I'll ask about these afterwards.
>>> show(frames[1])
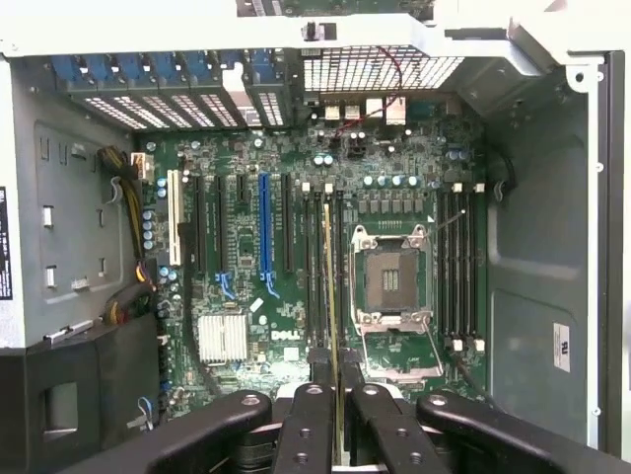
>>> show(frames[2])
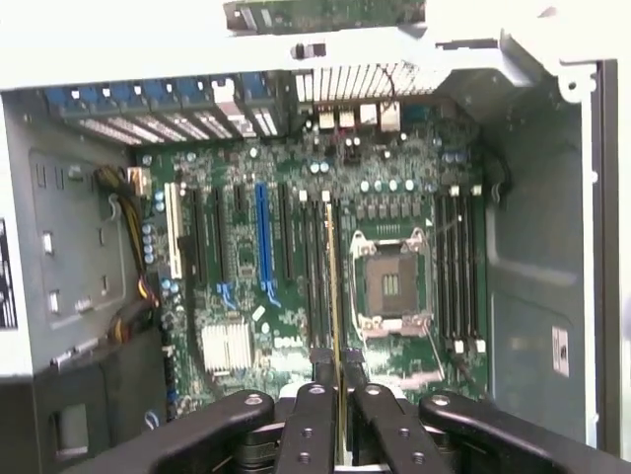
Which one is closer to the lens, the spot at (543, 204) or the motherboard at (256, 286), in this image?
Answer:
In the comparison between the spot at (543, 204) and the motherboard at (256, 286), the closer to the camera is the spot at (543, 204).
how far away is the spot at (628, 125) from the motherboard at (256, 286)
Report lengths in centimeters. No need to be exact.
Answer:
The motherboard at (256, 286) and the spot at (628, 125) are 30 cm apart.
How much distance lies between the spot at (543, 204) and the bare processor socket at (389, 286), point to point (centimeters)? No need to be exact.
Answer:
distance from the spot at (543, 204) to the bare processor socket at (389, 286) is roughly 15 cm
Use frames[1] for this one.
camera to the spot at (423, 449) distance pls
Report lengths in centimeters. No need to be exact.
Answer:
As far as I can tell, the spot at (423, 449) is 8 cm from the camera.
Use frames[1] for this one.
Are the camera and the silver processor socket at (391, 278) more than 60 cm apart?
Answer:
no
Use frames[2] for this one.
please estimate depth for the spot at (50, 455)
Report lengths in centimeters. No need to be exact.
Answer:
In camera coordinates, the spot at (50, 455) has a depth of 23 cm.
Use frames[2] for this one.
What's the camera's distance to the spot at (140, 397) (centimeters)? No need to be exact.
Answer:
The range from the camera to the spot at (140, 397) is 30 cm.
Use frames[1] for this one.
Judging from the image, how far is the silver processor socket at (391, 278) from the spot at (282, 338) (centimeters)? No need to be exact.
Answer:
The estimated distance from the spot at (282, 338) to the silver processor socket at (391, 278) is 12 cm.
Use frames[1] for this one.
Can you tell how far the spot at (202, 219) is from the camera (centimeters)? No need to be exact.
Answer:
The camera sees the spot at (202, 219) at a depth of 36 cm.
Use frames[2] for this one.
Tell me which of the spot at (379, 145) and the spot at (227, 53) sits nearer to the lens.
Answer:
For the spot at (379, 145) versus the spot at (227, 53), closer to the camera is the spot at (227, 53).
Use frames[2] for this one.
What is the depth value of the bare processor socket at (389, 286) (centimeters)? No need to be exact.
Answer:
The bare processor socket at (389, 286) sits 37 cm from the camera.
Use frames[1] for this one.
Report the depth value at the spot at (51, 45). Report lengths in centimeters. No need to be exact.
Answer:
In camera coordinates, the spot at (51, 45) has a depth of 21 cm.
